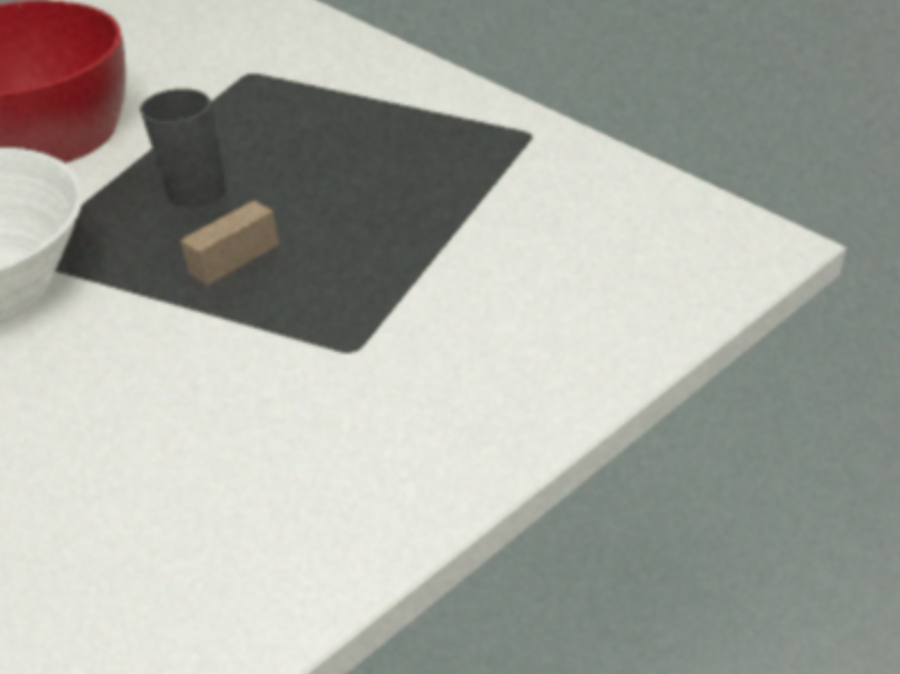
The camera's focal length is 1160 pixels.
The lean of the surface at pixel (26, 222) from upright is 33°.
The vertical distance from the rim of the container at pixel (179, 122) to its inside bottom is 7.4 cm.
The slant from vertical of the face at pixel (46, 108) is 8°.
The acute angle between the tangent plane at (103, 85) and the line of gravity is 9°.
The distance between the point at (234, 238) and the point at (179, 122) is 10.4 cm.
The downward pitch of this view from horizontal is 40°.
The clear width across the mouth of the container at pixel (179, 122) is 5.0 cm.
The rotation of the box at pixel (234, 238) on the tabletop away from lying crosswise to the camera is 46°.
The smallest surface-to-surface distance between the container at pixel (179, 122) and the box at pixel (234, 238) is 6.3 cm.
